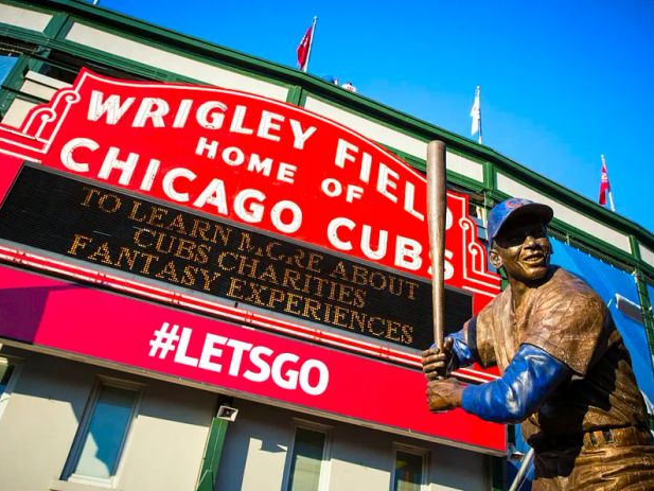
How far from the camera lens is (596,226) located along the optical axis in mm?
13206

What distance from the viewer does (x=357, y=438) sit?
729 cm

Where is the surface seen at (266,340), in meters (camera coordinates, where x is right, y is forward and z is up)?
(-0.80, 6.44, -1.27)

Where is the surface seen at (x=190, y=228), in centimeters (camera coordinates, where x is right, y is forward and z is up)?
(-189, 674, 24)

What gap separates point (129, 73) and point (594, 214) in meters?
12.2

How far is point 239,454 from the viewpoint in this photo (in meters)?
6.66

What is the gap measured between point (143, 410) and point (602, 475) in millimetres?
5951

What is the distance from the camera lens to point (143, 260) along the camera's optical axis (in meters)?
6.31

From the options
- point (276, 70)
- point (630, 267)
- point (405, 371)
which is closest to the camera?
point (405, 371)

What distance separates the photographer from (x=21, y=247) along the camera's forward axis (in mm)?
6060

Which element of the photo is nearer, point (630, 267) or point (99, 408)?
point (99, 408)

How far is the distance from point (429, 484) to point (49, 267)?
6143 mm

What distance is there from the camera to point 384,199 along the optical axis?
880 centimetres

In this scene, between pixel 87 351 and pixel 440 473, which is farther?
pixel 440 473

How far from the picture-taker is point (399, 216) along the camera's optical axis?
28.6 feet

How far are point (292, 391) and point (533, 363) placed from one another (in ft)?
15.7

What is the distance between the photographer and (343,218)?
8.03m

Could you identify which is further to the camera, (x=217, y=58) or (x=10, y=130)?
(x=217, y=58)

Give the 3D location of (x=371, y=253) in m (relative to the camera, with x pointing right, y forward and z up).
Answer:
(0.72, 7.77, -0.14)

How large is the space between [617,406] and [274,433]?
5711 mm

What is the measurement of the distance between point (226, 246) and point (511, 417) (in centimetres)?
540

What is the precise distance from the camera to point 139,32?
33.8ft

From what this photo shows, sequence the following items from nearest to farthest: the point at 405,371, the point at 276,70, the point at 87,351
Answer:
the point at 87,351 < the point at 405,371 < the point at 276,70
